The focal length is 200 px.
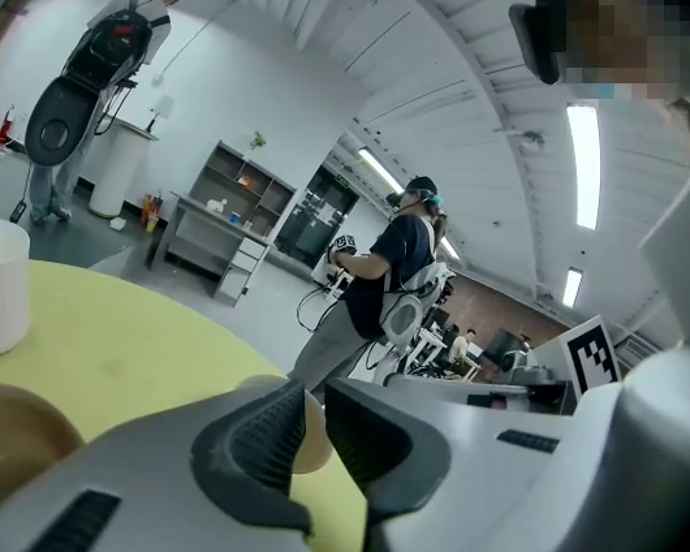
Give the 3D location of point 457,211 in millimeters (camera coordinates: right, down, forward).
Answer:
(2048, -1163, 3323)

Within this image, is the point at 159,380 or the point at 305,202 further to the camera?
the point at 305,202

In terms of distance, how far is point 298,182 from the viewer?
1878 millimetres

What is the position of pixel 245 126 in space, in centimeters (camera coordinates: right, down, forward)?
(-87.7, -142.0, 144.9)

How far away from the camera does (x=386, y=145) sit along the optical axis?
2.774m

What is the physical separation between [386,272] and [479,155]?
2276mm

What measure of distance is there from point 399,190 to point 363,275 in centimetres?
276.2

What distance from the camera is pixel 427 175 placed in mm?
2913

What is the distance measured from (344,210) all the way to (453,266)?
316.0 cm

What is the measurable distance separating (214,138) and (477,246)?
15.864 ft

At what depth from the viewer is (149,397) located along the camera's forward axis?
109 millimetres

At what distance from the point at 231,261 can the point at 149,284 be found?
2.261 feet

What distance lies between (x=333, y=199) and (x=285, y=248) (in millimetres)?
1597

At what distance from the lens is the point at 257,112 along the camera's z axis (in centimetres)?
144.8

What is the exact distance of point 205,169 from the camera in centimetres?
138.5

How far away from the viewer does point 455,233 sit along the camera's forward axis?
4.168m

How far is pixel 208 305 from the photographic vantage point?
1.385 m

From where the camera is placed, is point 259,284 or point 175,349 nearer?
point 175,349

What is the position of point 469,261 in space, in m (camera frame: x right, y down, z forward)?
(3.185, -0.401, 4.727)

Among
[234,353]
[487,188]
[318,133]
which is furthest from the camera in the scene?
[487,188]

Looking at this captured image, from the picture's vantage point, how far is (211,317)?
127.7cm

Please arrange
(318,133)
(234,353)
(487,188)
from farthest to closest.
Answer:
(487,188) > (318,133) > (234,353)

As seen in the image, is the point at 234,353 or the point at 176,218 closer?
the point at 234,353
